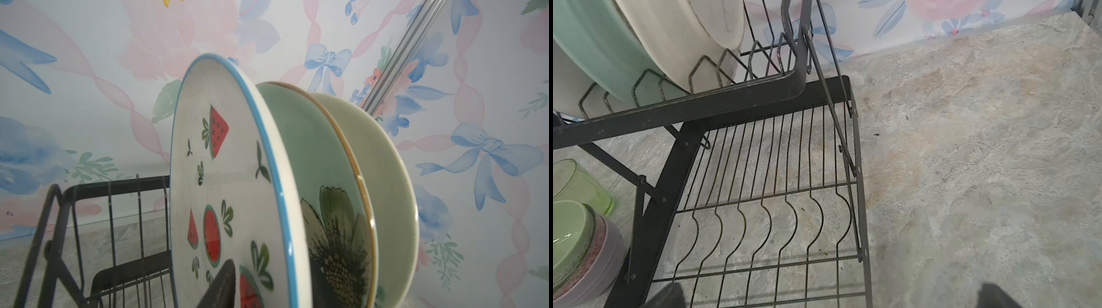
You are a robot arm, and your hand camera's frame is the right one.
how much do we shift the wrist sideways to center the fingers on the pink-patterned bowl at [591, 254]
A rough figure will do. Say it as you would aloud.
Left two hundred eighty-eight millimetres
How much more forward travel do the fingers need to be level with the pink-patterned bowl at [591, 254]? A rough figure will do. Say it as you would aloud.
Two hundred nine millimetres
